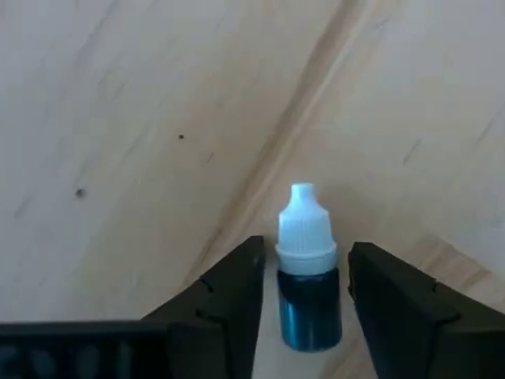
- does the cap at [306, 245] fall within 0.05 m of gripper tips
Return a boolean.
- True
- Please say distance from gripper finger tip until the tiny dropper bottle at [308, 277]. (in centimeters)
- Approx. 2.0 cm
